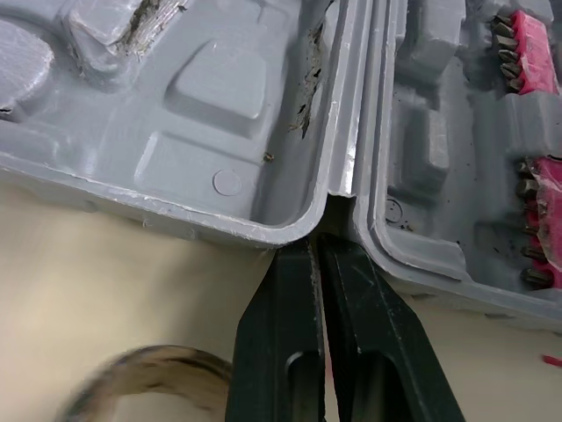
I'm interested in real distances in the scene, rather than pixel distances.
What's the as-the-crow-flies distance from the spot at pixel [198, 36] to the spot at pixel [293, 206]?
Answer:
7.1 centimetres
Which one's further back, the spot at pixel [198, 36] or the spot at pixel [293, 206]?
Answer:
the spot at pixel [198, 36]
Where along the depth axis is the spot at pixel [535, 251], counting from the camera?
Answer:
10.7 centimetres
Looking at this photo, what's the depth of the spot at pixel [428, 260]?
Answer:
8.4 centimetres
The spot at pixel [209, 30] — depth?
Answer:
11.5 centimetres
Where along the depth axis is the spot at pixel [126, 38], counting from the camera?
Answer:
9.7 centimetres
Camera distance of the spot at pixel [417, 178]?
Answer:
11.3 centimetres
